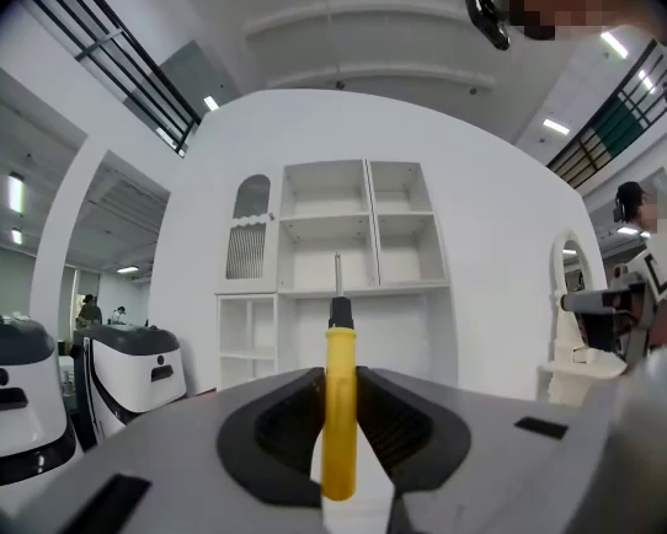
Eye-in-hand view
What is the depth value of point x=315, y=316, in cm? About 95.0 cm from the camera.
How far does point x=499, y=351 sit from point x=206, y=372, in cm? Estimated: 173.8 cm.
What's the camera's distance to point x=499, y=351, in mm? The camera is 743 mm from point x=499, y=351.
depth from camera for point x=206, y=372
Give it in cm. Looks like 93.8 cm.
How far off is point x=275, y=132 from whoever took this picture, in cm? 134.8 cm, roughly.
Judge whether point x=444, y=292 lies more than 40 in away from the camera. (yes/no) No
